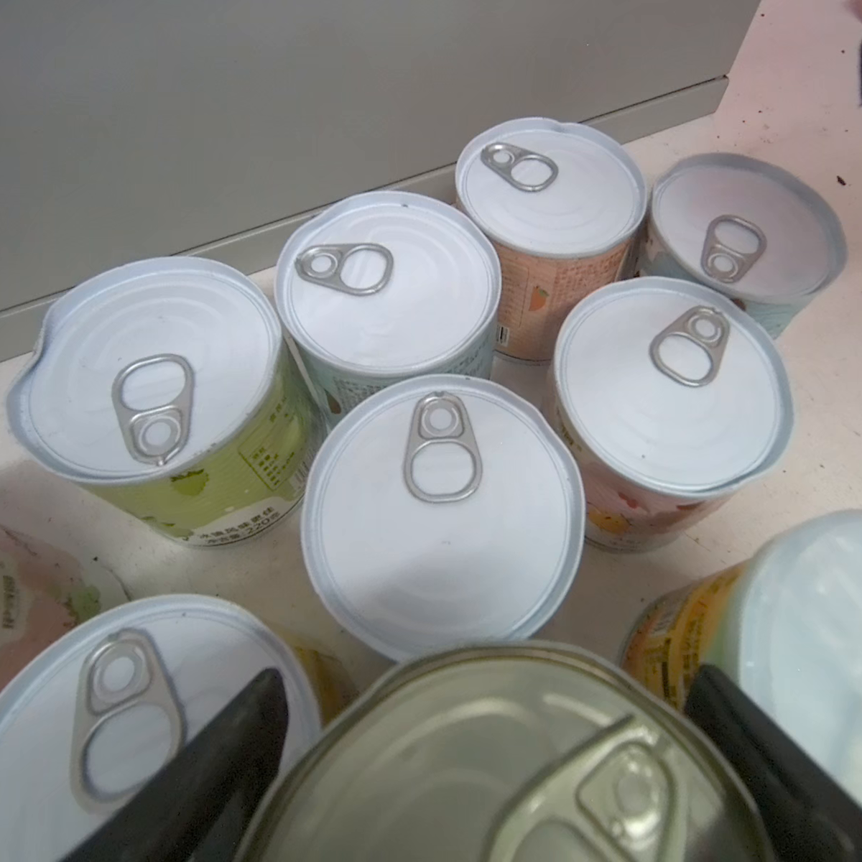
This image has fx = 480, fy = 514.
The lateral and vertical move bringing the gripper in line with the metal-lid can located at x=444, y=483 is 1.0 centimetres left and 1.5 centimetres up.
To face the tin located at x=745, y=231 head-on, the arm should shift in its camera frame up.
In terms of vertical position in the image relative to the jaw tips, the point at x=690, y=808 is further down.
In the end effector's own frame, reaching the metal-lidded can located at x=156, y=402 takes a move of 9.2 centimetres left, 3.1 centimetres up and 6.6 centimetres forward.
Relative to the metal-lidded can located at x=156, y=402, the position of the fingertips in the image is lower.
